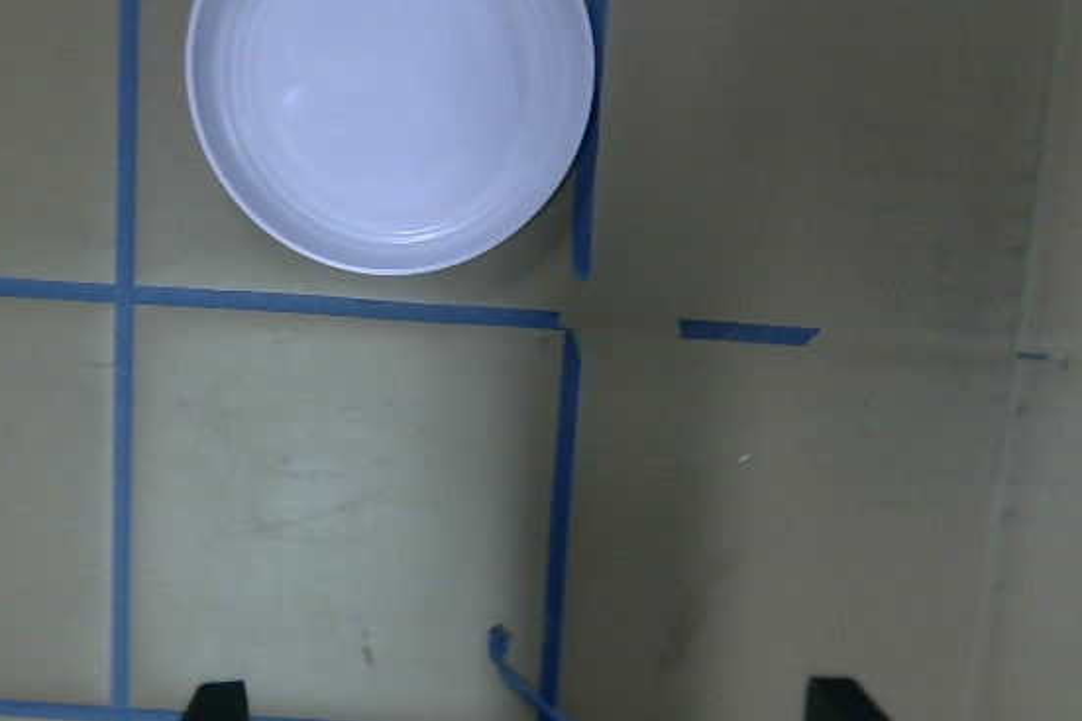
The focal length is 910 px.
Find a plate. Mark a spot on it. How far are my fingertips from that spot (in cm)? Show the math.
Where the fingertips would meet: at (530, 689), depth ≈ 16.0 cm
Plate: at (391, 55), depth ≈ 46.3 cm
Forward = object depth - fingertip depth = 46.3 - 16.0 = 30.3 cm
Right of the fingertips ≈ -4.9 cm
Down from the fingertips ≈ -21.3 cm
Total distance = √(forward² + right² + down²) = √(30.3² + (-4.9)² + (-21.3)²) = 37.4 cm
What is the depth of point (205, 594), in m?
0.51
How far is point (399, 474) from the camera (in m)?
0.50
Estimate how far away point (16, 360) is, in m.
0.49
